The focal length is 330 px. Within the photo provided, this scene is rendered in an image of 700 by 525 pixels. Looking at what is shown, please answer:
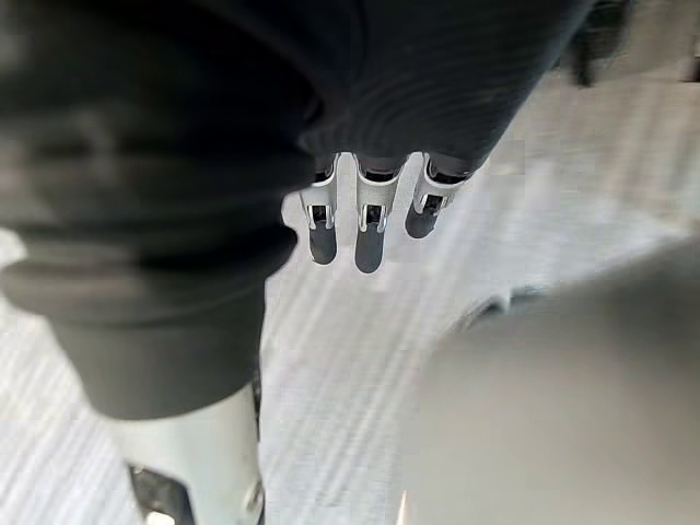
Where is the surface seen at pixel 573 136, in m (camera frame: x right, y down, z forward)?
(0.414, -0.243, 0.581)

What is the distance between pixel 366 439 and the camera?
0.572m

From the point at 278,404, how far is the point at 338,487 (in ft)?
0.610

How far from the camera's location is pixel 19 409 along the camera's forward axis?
39.60 inches

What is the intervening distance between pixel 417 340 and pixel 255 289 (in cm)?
56.0

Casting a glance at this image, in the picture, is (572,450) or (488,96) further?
(572,450)

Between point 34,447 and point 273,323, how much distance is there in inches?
33.58

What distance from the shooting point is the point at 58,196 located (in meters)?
0.040

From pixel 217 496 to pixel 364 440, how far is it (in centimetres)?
57.3

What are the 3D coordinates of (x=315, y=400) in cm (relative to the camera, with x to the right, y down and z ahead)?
(-4.7, 24.3, 62.9)

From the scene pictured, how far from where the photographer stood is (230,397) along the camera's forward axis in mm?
60

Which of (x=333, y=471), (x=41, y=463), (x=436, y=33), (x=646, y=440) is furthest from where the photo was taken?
(x=41, y=463)

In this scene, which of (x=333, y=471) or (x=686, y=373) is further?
(x=333, y=471)

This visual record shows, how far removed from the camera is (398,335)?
603 mm

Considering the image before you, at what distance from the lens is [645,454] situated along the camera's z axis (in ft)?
0.376

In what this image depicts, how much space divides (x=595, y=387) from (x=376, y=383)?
0.484 meters

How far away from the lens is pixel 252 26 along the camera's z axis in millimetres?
39

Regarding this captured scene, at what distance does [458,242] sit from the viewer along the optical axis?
60.7 centimetres

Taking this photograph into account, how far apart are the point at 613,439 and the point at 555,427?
0.020m

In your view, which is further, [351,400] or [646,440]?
[351,400]

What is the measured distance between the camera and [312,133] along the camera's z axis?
6.2cm

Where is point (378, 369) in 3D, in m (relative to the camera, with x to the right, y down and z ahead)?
(0.071, 0.174, 0.599)

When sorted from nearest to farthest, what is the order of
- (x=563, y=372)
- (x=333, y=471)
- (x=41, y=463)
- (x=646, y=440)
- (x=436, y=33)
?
(x=436, y=33) < (x=646, y=440) < (x=563, y=372) < (x=333, y=471) < (x=41, y=463)
